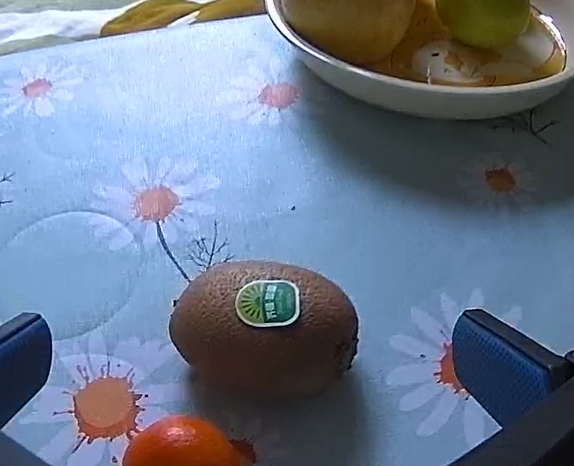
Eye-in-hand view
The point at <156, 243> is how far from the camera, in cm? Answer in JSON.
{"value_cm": 27.4}
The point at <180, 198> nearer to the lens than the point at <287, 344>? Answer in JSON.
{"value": false}
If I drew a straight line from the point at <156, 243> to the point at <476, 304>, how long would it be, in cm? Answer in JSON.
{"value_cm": 13.7}
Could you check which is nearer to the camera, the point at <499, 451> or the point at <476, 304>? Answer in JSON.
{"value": "point at <499, 451>"}
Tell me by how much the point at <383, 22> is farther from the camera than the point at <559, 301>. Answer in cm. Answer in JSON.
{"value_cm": 6.3}
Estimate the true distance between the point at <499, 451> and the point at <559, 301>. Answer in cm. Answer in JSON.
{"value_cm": 19.0}
